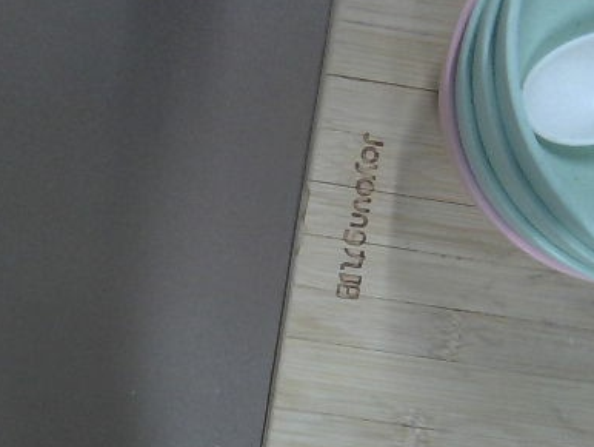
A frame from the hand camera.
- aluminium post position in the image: aluminium post not found
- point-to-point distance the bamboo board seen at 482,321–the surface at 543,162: 131 mm
